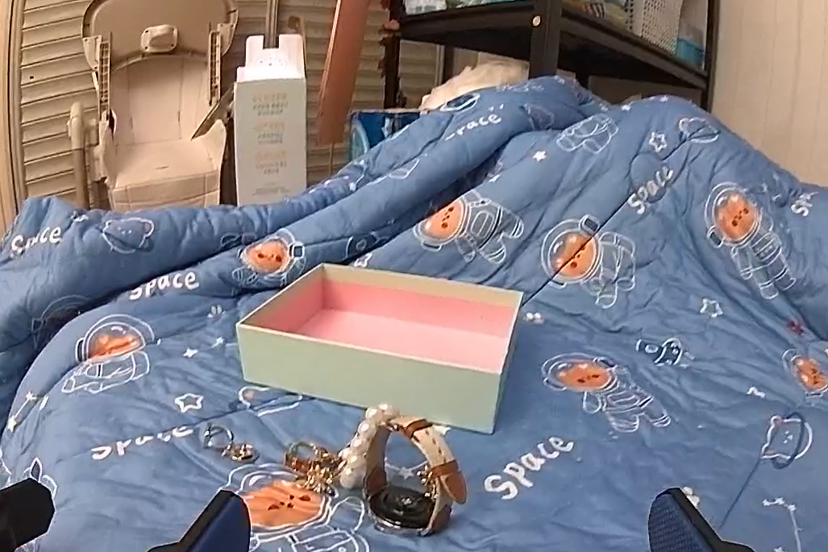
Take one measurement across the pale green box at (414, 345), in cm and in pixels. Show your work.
Real span ≈ 22.1 cm
Endpoints: (247, 315), (508, 363)
Span in pixels = √((508 − 247)² + (363 − 315)²) = 265 px
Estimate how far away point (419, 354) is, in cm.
42.6
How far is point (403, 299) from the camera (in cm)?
46.9
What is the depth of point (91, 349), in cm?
35.5
